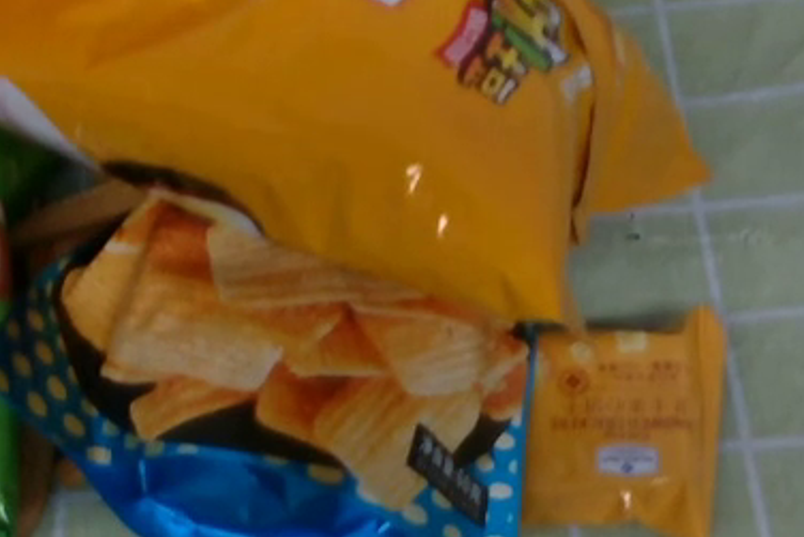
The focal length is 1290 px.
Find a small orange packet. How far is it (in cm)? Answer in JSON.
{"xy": [627, 413], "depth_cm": 33.0}
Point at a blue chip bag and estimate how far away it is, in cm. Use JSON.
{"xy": [294, 420], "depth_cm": 28.7}
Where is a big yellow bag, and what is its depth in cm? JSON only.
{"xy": [351, 56], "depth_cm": 25.4}
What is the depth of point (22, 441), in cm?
34.3
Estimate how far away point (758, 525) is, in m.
0.339
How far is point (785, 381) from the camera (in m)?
0.356
